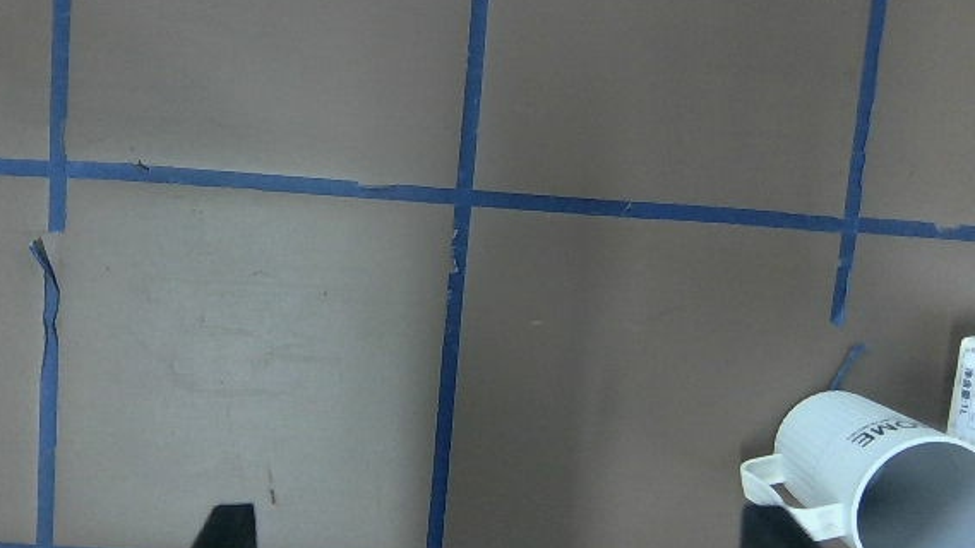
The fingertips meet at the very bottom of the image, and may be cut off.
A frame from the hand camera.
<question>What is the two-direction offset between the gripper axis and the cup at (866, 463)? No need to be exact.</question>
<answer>21 centimetres to the right, 9 centimetres down.</answer>
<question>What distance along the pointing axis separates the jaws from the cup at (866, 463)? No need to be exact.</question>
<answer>Approximately 25 centimetres.</answer>
